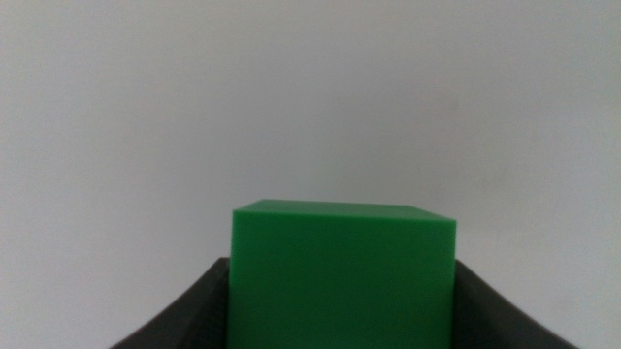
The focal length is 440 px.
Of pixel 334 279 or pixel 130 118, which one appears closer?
pixel 334 279

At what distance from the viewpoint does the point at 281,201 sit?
0.640 feet

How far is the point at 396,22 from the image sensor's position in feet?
0.690

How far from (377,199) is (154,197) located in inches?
4.11

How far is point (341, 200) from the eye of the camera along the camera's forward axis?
0.686 ft

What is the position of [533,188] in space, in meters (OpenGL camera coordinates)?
(0.105, -0.007, -0.208)

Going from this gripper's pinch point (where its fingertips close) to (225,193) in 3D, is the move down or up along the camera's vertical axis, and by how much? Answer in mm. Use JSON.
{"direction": "up", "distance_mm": 22}

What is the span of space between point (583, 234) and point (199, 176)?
181 mm

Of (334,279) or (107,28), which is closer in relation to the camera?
(334,279)

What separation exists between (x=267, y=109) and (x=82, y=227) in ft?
0.329

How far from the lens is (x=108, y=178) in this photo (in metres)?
0.203

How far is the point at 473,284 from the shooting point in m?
0.100

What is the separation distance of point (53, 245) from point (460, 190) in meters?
0.190

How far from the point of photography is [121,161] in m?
0.204

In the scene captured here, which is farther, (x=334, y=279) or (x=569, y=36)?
(x=569, y=36)

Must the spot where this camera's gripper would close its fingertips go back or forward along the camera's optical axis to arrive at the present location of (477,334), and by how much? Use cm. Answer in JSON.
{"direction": "back", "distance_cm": 3.1}

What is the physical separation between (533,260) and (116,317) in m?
0.193

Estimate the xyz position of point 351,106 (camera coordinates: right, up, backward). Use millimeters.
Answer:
(20, 32, -209)

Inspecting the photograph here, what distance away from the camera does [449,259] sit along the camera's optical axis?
0.105m

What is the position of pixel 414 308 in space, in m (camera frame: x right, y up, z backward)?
(0.024, -0.032, -0.103)

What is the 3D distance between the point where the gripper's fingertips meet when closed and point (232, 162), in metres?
0.104

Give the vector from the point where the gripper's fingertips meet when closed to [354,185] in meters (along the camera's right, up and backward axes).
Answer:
(0.014, 0.026, -0.091)

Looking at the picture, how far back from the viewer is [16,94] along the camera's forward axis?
0.203 metres

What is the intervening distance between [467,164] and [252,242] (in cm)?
13.9

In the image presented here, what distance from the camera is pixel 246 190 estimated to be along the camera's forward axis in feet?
0.675
